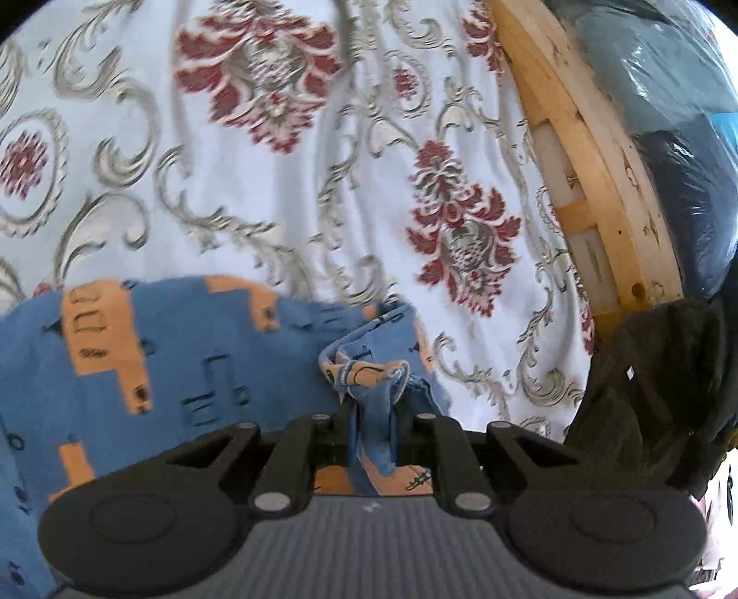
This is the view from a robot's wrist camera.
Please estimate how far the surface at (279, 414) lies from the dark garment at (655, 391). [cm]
Best guess: 54.9 cm.
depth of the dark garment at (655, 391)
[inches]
Its depth is about 15.8 in.
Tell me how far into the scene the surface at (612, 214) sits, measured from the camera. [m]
It's 0.429 m away.
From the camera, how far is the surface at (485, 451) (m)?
Looks like 0.089 m.
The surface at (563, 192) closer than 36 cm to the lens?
No
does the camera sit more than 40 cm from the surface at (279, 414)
No
